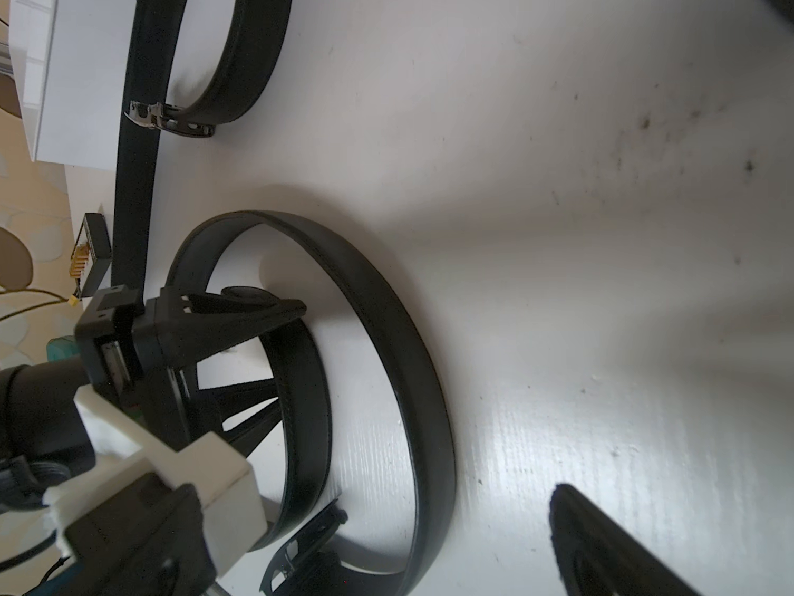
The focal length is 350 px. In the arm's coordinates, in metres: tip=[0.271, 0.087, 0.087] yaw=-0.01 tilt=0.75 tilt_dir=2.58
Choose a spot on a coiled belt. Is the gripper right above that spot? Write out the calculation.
Coiled belt: at (430, 416)
Going straight down, the gripper lands at: (484, 411)
Error right in the picture: about -0.021 m
Error up in the picture: about -0.003 m
Picture right, in the arm's axes = (cos(yaw), sin(yaw)) = (cos(-0.01), sin(-0.01)) = (1.000, -0.010)
Picture up, in the arm's axes = (-sin(yaw), cos(yaw)) = (0.010, 1.000)
Move = error right * picture right + error up * picture up = -0.021 * (1.000, -0.010) + (-0.003) * (0.010, 1.000) = (-0.021, -0.003) m
Goal = tip + move = (0.271, 0.087) + (-0.021, -0.003) = (0.250, 0.084) m
Distance to move = sqrt((-0.021)^2 + (-0.003)^2) = 0.021 m
Lined up (within 0.02 m)? 0.021 >= 0.02, so no
